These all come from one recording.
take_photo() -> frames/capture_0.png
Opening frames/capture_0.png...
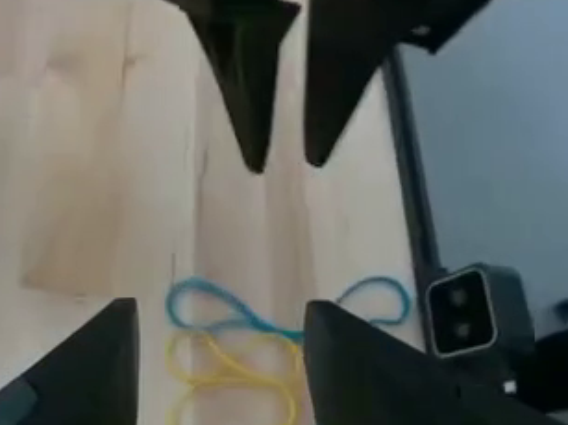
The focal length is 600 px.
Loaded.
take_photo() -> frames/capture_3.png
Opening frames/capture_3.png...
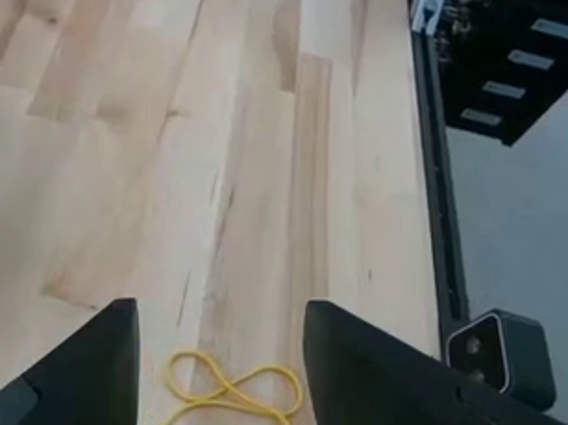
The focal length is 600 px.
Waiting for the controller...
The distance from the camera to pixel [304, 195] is 0.399 meters.
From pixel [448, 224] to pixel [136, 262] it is 0.211 meters.
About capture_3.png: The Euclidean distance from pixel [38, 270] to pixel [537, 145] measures 1.748 meters.
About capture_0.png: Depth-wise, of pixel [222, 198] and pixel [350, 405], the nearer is pixel [350, 405].
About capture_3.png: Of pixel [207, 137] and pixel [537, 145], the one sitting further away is pixel [537, 145].
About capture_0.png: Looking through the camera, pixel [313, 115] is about 0.254 meters away.
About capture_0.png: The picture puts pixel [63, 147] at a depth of 0.314 meters.
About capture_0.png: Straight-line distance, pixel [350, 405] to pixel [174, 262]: 0.237 meters.
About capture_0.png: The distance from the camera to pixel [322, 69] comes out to 0.245 meters.
